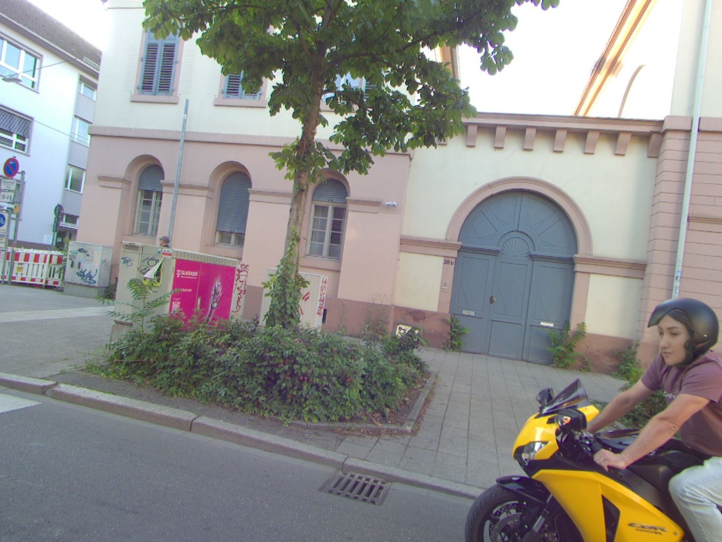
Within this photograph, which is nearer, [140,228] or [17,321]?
[17,321]

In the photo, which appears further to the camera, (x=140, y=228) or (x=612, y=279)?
(x=140, y=228)

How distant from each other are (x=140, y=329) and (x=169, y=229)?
702 cm

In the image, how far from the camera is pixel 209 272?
7.14 metres

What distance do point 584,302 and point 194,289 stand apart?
8322 mm

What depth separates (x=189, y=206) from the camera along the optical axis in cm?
1253

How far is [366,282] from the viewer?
440 inches

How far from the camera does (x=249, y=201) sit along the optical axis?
39.7 ft

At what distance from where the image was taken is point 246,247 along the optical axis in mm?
12034

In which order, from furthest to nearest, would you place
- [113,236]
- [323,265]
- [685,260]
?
1. [113,236]
2. [323,265]
3. [685,260]

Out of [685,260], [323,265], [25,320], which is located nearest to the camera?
[25,320]

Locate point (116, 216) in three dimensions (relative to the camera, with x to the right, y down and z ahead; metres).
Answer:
(-6.84, -1.46, 13.09)

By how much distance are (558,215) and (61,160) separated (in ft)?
82.8

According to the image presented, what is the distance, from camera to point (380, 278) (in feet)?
36.4

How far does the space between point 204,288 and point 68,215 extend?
77.8 feet

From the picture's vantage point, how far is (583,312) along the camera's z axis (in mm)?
10343

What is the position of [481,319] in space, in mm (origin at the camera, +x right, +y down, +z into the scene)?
(2923, 1142, 11095)

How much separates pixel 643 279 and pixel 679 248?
0.92 meters

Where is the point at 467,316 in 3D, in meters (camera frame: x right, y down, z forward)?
(2.59, 1.06, 11.14)

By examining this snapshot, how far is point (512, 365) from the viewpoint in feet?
32.6

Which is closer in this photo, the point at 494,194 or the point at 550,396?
the point at 550,396

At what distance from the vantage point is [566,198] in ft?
34.7

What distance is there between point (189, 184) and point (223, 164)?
42.2 inches
